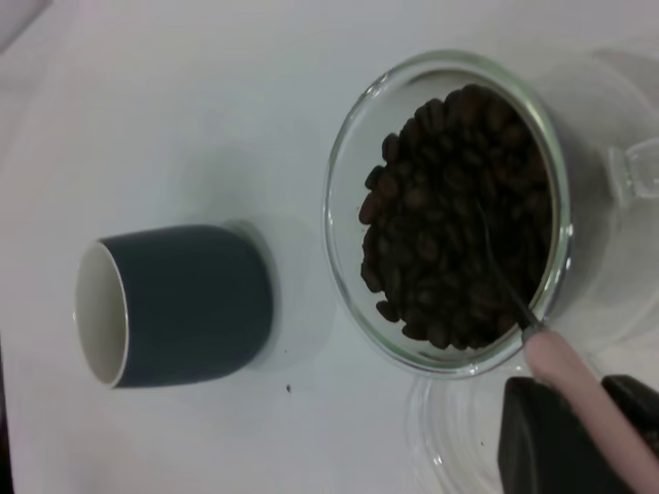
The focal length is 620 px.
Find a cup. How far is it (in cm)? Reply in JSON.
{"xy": [175, 301], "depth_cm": 31.6}
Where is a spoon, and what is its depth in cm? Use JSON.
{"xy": [554, 362], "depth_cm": 12.6}
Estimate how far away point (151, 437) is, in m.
0.503
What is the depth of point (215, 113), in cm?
39.8
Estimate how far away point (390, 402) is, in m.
0.294
